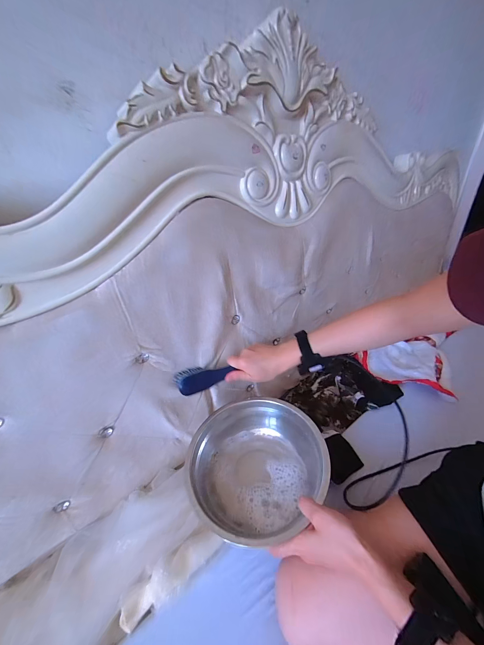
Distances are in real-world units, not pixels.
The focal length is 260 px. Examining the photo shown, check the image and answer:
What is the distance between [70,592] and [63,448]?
0.203m

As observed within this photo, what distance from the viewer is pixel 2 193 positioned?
1.185 ft

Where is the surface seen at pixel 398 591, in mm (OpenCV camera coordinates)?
(160, 274, 263)

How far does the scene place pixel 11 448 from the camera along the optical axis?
1.179ft

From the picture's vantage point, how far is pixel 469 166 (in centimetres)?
154.0

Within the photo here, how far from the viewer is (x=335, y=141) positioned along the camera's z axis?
2.050 feet

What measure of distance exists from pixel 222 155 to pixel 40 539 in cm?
70.6

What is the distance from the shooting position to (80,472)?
0.421 m

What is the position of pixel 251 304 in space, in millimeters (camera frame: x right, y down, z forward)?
(20, -38, 556)

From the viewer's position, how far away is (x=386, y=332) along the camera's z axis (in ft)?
1.301

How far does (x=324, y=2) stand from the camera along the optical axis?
0.629 m

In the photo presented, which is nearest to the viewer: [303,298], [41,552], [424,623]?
[424,623]

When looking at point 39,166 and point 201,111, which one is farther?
point 201,111

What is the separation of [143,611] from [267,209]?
2.285 feet

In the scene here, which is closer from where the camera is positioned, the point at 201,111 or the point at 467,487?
the point at 467,487

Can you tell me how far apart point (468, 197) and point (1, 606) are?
2.409 m

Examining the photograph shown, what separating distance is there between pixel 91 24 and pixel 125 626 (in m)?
0.827

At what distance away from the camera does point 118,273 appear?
398 millimetres

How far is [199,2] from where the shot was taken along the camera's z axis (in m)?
0.422

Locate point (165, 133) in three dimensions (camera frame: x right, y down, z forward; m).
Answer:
(-0.118, -0.289, 0.395)

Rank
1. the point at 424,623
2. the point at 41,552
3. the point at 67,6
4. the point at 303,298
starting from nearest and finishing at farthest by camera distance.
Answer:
the point at 424,623 → the point at 67,6 → the point at 41,552 → the point at 303,298

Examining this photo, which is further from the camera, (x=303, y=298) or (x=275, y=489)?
(x=303, y=298)

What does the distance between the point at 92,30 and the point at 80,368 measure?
1.555ft
